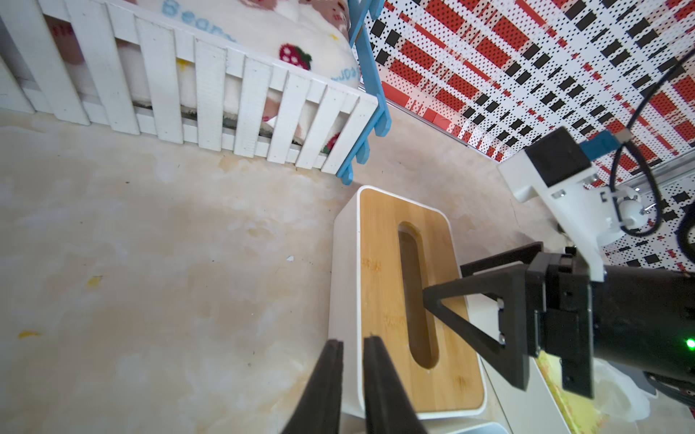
depth of the point at (147, 76): 177 millimeters
estimated depth of the point at (152, 136): 224 millimeters
the point at (339, 179) range from camera: 308 millimeters
the point at (521, 88) camera distance: 488 millimeters
farthest of the point at (207, 195) and the point at (443, 380): the point at (207, 195)
